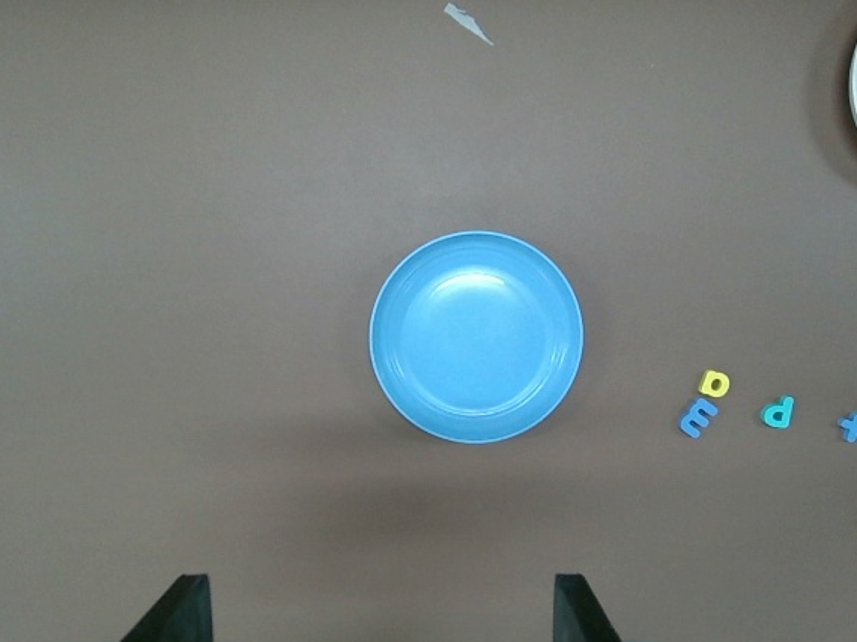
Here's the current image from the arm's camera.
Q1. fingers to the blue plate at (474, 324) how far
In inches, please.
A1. 16.1

